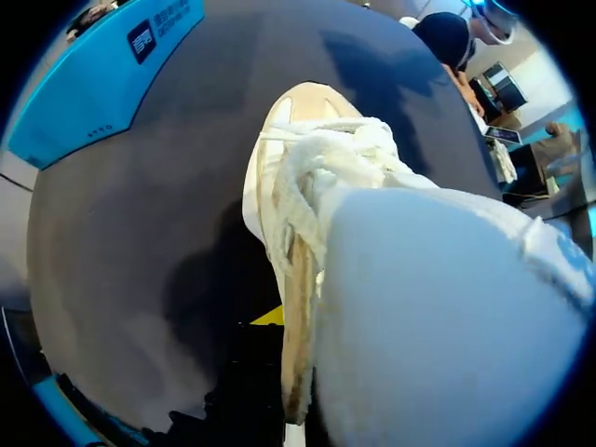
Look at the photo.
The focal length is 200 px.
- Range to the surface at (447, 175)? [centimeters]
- about 20.2 centimeters
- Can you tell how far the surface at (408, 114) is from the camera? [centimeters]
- about 20.7 centimeters
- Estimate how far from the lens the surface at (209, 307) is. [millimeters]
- about 139 millimeters
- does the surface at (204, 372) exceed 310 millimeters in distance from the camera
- nope
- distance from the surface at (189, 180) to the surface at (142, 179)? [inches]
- about 2.2 inches
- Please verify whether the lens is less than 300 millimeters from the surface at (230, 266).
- yep
